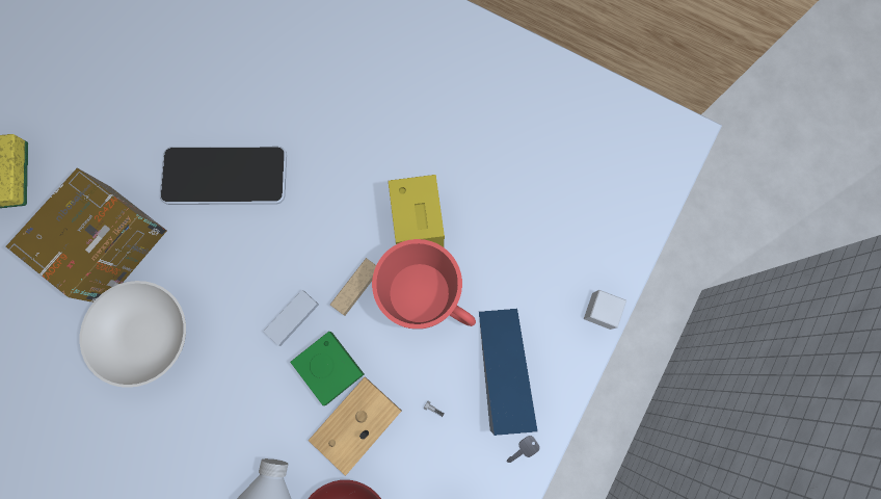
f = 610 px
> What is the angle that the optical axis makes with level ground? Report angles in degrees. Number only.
79
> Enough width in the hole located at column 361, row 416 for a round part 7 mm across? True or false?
true
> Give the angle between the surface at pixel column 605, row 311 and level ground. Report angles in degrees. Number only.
0
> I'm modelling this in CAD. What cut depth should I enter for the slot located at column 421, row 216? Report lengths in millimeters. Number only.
6
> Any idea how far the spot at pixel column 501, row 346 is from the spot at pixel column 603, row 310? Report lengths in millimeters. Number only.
126
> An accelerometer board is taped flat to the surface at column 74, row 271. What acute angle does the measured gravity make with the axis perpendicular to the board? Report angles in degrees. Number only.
0
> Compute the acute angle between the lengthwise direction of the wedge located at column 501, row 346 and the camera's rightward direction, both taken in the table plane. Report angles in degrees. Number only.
85
